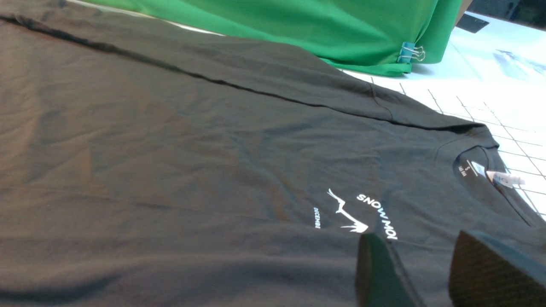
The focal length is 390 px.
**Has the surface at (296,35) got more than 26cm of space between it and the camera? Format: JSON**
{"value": true}

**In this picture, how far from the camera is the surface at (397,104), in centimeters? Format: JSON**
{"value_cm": 55.4}

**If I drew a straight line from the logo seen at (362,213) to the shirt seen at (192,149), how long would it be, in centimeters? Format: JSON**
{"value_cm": 17.2}

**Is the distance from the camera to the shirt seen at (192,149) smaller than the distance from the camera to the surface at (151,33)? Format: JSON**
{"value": true}

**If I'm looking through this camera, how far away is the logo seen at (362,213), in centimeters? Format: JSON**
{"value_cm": 34.8}

